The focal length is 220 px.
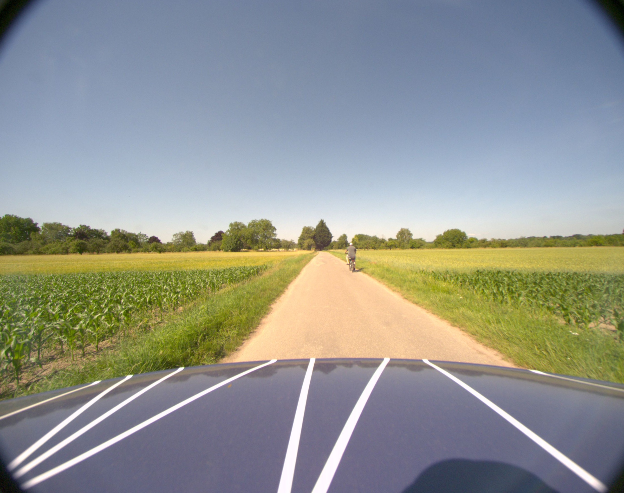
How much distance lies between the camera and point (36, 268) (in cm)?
2364

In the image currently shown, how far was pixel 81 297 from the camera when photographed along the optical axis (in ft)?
25.2

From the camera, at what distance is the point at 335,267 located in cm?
1756

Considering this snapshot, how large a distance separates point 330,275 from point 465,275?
291 inches

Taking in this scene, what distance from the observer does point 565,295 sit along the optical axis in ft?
25.7

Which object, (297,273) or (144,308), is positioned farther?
(297,273)

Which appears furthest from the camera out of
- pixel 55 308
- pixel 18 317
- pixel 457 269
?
pixel 457 269

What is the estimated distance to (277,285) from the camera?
852 centimetres

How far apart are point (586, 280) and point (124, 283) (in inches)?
937

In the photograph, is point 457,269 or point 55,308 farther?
point 457,269

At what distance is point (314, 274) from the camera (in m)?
13.0

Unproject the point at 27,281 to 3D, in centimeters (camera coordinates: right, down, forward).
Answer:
(-1762, 200, 1351)

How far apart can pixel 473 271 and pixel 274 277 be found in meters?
12.9

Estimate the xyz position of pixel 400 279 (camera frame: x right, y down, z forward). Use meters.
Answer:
(3.32, 1.18, 8.38)

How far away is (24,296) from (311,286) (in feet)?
36.4

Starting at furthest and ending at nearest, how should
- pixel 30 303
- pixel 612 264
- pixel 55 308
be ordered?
pixel 612 264 → pixel 30 303 → pixel 55 308

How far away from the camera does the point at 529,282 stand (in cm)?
1070

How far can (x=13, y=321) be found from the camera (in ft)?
18.2

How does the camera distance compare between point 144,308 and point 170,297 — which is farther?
point 170,297

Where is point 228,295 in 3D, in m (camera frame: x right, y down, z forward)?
(-2.88, 1.59, 7.48)

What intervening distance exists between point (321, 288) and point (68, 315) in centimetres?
721

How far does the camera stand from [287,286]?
9.21 m

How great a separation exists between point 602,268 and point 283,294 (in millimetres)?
22662
